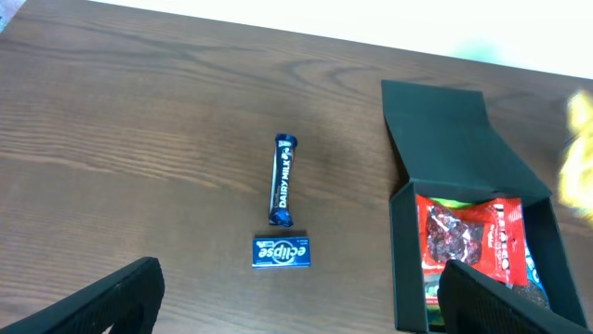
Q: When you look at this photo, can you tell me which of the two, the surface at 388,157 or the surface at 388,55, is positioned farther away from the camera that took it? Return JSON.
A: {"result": "surface at 388,55"}
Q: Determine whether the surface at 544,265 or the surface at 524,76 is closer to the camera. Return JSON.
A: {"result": "surface at 544,265"}
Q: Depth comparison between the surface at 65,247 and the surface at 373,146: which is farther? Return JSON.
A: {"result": "surface at 373,146"}
